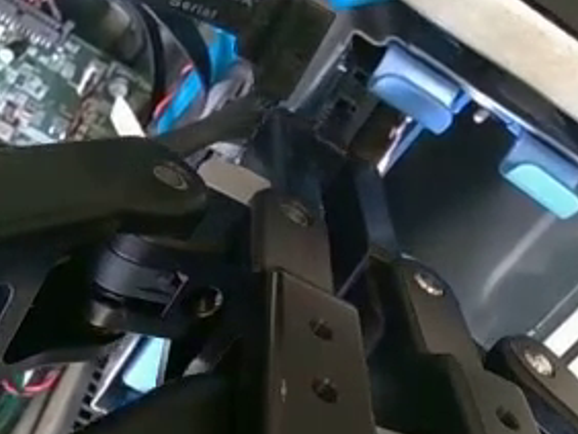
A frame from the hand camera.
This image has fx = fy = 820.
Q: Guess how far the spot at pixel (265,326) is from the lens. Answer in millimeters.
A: Approx. 91mm
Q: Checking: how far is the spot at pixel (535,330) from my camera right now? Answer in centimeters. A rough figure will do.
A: Approx. 17cm
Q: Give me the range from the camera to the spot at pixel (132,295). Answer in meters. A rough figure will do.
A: Approx. 0.11m
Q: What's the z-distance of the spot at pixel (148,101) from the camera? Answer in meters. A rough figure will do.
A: Approx. 0.29m
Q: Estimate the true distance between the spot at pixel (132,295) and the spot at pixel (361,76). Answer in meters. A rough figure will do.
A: Approx. 0.07m
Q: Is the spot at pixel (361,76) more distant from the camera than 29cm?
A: No
